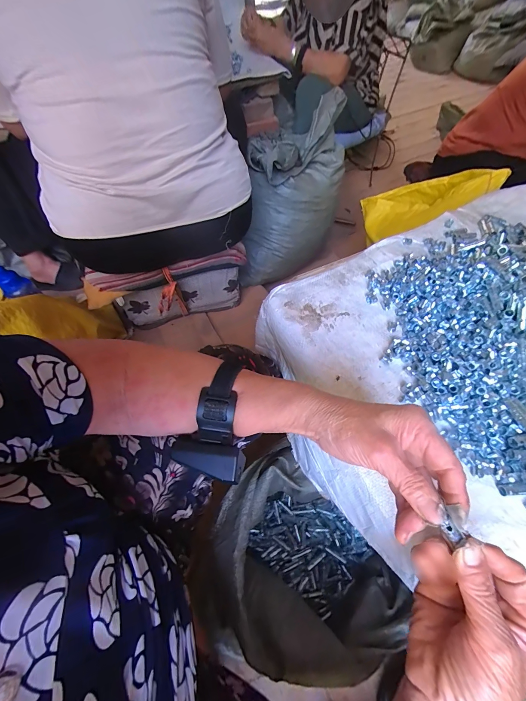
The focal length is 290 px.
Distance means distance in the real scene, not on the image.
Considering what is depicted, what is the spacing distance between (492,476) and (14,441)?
17.92 inches

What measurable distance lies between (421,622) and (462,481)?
11.9cm

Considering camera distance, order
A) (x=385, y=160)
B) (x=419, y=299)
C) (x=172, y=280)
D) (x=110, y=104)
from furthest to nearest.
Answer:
1. (x=385, y=160)
2. (x=172, y=280)
3. (x=110, y=104)
4. (x=419, y=299)

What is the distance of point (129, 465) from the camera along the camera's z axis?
12.71 inches

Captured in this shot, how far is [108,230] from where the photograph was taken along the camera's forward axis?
56.8 centimetres

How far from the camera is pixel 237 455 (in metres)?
0.274

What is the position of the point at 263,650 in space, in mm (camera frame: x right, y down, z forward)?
(0, 433, 419)

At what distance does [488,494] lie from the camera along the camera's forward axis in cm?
30.8

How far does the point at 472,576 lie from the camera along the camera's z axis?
0.202 meters

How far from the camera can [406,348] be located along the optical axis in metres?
0.399

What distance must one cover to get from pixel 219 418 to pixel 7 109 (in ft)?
2.452

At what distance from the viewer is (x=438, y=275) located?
42.8cm

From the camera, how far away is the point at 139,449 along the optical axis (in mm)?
328

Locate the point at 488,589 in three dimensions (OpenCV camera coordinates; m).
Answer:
(0.153, 0.163, 0.197)

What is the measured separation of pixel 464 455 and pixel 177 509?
0.346 m

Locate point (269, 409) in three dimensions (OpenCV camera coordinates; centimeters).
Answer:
(0.6, 5.6, 27.3)

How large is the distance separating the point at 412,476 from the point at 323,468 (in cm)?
19.9

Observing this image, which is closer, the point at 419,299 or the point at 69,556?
the point at 69,556

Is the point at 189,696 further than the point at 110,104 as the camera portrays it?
No

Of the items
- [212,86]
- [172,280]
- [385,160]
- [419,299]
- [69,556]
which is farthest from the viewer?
[385,160]

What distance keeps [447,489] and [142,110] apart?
26.80 inches

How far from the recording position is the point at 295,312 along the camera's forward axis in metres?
0.434

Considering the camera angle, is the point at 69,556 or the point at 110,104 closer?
the point at 69,556
